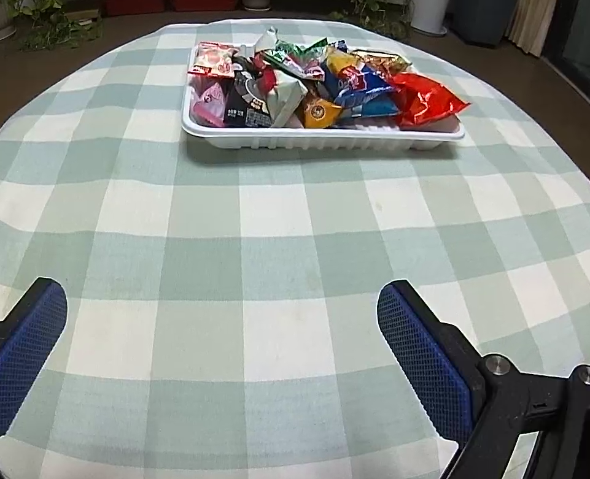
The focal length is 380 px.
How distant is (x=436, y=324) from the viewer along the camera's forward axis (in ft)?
0.318

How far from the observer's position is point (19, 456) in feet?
0.467

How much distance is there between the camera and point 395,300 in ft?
0.367

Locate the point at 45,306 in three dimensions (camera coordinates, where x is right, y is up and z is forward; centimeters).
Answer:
(-6.8, -2.2, 9.0)

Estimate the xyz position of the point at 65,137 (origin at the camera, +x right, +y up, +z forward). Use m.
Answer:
(-0.212, 0.092, 0.299)

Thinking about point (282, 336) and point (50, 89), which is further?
point (50, 89)

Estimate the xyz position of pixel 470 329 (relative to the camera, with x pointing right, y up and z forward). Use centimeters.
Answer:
(12.1, -6.4, 23.6)

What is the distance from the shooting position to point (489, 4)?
1.632m

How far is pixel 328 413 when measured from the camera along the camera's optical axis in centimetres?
19.5

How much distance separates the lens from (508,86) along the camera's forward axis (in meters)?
1.600

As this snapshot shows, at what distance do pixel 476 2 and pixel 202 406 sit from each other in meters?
2.239

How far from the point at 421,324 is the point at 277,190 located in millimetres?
212

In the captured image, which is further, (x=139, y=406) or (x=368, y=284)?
(x=368, y=284)

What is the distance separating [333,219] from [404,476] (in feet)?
0.611

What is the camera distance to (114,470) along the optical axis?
155 mm

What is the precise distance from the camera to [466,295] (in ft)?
0.829

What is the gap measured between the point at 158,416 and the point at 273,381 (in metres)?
0.065

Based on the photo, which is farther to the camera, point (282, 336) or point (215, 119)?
point (215, 119)

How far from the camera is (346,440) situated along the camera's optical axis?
185 millimetres

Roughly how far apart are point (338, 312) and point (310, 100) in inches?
7.55

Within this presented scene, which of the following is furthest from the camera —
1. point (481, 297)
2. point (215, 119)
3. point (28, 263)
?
point (215, 119)

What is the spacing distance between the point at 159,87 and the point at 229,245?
0.228 metres

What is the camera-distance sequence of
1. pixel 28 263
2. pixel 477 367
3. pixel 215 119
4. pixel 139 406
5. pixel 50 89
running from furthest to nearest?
pixel 50 89 → pixel 215 119 → pixel 28 263 → pixel 139 406 → pixel 477 367
